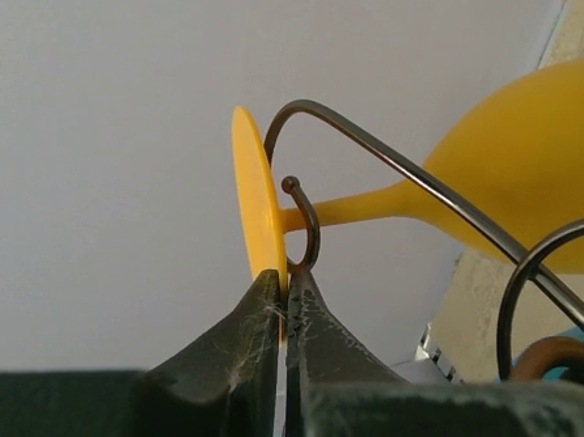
What's the range from the camera to the surface at (419, 15)? -> about 39.7 centimeters
How far apart, point to point, are the surface at (410, 134) and the surface at (204, 97)? -> about 19.4 centimeters
depth from camera for the surface at (410, 134) -> about 46.3 centimeters
camera to the surface at (261, 332) distance pls -> about 9.6 centimeters
i need the depth for the surface at (538, 175) -> about 13.8 centimeters
